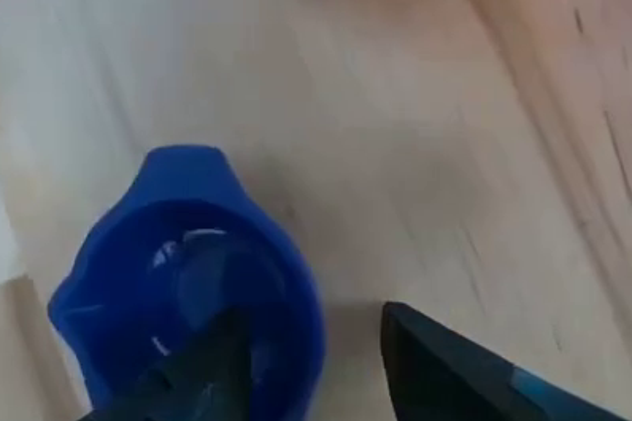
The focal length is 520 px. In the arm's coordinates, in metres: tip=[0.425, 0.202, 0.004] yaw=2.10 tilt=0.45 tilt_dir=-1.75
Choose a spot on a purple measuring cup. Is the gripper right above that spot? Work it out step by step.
Purple measuring cup: pixel (194, 293)
Where the gripper would land: (323, 324)
Error right in the picture ~ -0.028 m
Error up in the picture ~ 0.005 m
Picture right, in the arm's axes = (cos(yaw), sin(yaw)) = (cos(2.10), sin(2.10)) = (-0.505, 0.863)
Picture up, in the arm's axes = (-sin(yaw), cos(yaw)) = (-0.863, -0.505)
Move = error right * picture right + error up * picture up = -0.028 * (-0.505, 0.863) + 0.005 * (-0.863, -0.505) = (0.010, -0.027) m
Target = tip + move = (0.425, 0.202) + (0.010, -0.027) = (0.435, 0.175) m
Length of the move = sqrt(0.010**2 + (-0.027)**2) = 0.029 m
Lined up (within 0.02 m)? 0.029 >= 0.02, so no
